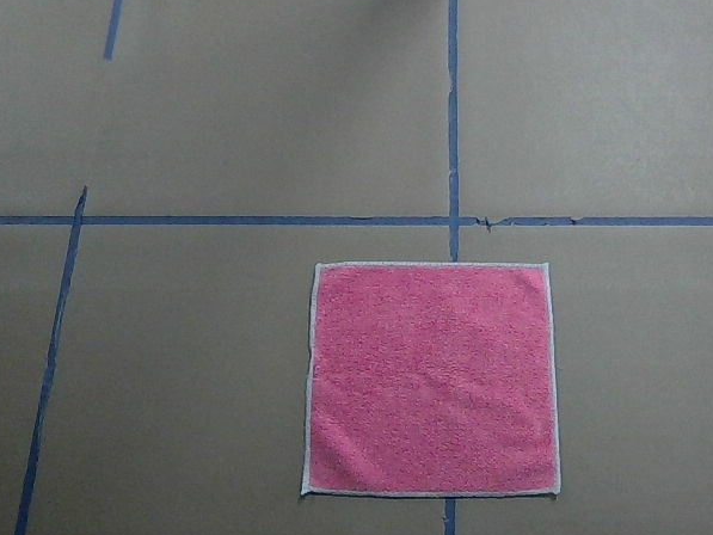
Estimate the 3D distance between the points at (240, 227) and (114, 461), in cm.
27.0
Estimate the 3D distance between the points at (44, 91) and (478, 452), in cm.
64.0
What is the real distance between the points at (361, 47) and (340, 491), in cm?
51.6
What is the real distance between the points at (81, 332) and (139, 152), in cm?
21.6
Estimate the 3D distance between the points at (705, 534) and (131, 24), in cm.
85.0
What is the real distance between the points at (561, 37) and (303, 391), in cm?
51.0
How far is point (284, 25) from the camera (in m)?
0.985
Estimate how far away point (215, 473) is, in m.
0.798
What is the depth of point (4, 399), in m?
0.822
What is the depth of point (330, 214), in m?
0.900
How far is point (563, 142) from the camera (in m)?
0.933
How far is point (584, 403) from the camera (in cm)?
82.7
